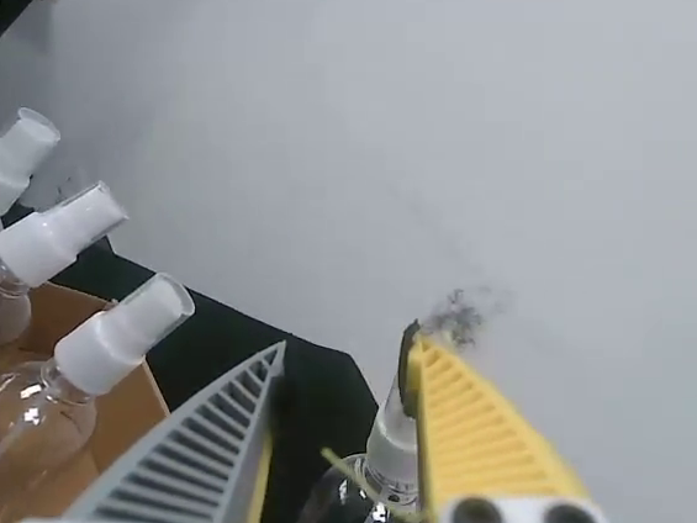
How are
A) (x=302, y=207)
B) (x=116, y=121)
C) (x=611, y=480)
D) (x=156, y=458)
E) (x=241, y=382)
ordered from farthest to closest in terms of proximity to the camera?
(x=116, y=121), (x=302, y=207), (x=611, y=480), (x=241, y=382), (x=156, y=458)

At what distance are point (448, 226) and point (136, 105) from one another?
774 mm

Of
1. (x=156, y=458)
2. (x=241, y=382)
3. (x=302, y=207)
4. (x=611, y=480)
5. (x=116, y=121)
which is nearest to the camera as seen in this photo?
(x=156, y=458)

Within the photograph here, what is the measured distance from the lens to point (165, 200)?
113.0 centimetres

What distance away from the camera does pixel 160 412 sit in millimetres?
306

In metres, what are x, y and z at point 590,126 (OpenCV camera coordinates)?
(0.315, -0.176, 0.727)

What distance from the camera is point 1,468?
20.3cm

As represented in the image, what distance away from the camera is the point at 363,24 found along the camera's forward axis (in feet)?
3.12

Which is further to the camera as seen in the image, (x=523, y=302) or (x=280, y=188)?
(x=280, y=188)

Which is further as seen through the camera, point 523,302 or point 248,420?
point 523,302

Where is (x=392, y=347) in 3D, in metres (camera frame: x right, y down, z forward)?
(0.066, 0.128, 0.835)

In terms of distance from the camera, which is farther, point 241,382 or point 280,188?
point 280,188

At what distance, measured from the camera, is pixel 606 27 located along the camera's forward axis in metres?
0.72

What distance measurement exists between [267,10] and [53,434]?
1025 mm

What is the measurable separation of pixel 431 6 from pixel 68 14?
972 millimetres

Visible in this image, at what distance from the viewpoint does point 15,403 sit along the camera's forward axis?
198 mm

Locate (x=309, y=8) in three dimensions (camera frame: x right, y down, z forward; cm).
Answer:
(-7.2, -46.2, 101.9)

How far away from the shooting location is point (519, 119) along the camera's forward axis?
781 mm

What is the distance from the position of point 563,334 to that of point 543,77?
13.81 inches

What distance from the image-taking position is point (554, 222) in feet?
2.43

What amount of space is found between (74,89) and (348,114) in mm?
759

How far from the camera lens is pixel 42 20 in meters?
1.42

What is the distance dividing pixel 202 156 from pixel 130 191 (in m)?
0.20
